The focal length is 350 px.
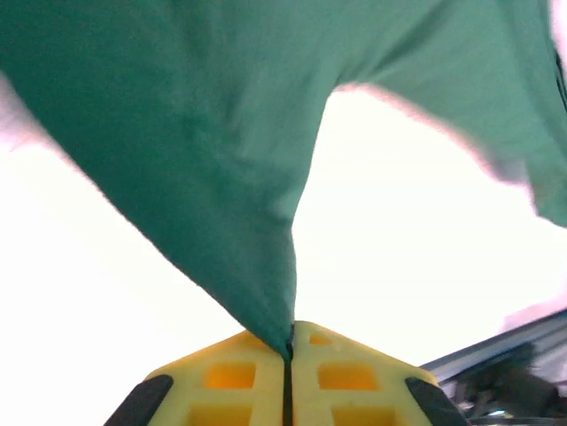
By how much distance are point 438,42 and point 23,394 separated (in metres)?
0.354

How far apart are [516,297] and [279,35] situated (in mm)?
473

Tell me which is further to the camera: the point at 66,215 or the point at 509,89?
the point at 509,89

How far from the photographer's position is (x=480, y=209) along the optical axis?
14.85 inches

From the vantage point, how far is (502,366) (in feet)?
1.507

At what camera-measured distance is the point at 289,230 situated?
239 mm

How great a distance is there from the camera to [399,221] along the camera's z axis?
30.6 cm

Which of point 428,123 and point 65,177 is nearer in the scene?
point 65,177

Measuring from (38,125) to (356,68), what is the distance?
194mm

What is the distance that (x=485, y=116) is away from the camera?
0.327m

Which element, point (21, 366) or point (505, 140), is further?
point (505, 140)

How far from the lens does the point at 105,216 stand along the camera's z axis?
0.587ft

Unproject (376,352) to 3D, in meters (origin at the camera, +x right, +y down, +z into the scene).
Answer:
(0.020, 0.029, 0.072)

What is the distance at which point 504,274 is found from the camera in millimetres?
437

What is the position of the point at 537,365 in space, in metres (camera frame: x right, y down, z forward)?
(0.411, 0.246, 0.552)

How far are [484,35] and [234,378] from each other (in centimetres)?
33.9

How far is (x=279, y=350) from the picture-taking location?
73mm
